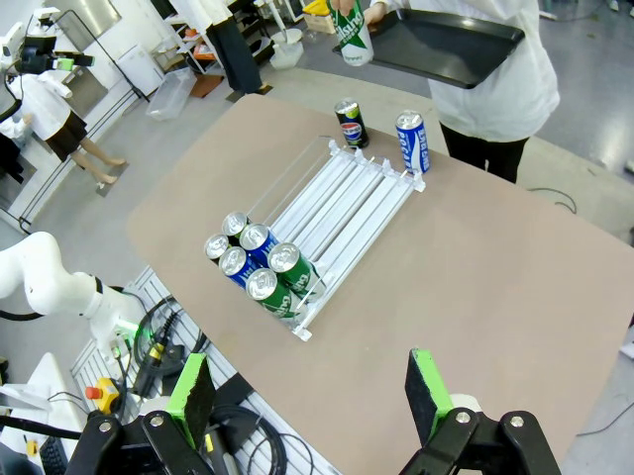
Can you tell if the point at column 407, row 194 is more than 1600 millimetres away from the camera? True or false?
False
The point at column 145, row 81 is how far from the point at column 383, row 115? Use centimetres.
287.7 centimetres
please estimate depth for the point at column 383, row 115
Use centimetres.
210.8 centimetres
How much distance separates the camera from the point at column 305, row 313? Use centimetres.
62.8 centimetres
